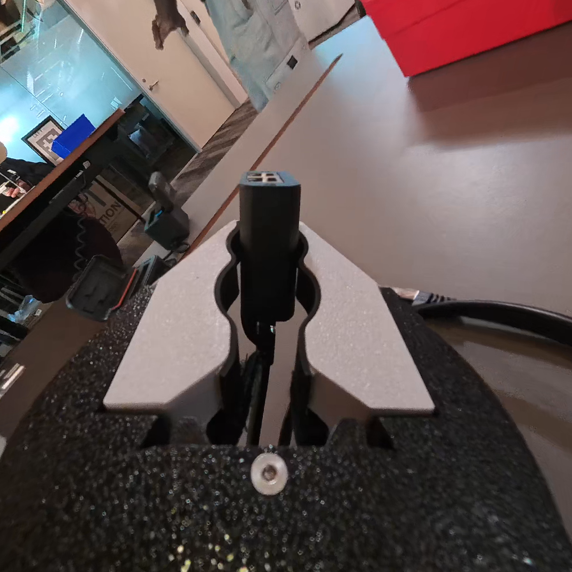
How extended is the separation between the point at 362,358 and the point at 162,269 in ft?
1.01

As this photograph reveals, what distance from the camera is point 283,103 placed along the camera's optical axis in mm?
593

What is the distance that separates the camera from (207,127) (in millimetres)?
3988

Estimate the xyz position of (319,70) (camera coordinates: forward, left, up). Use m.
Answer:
(0.580, -0.064, 0.427)

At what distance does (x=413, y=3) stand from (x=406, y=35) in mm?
30

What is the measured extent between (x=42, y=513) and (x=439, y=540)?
5.8 cm

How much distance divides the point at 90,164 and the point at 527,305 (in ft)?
5.55

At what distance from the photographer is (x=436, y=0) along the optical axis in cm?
26.3

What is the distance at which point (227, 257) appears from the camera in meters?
0.10

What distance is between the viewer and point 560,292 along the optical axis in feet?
0.49

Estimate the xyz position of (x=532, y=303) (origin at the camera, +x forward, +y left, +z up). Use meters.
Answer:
(0.153, -0.111, -0.006)

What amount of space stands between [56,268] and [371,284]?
188.5 cm

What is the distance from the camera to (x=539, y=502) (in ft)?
0.19

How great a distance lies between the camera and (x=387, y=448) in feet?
0.21

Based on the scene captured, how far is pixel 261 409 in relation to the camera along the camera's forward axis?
0.409 feet

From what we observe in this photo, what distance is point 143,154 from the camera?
11.832 ft

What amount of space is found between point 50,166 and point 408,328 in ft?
7.85

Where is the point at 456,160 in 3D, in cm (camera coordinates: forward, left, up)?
(23.1, -12.4, 9.4)
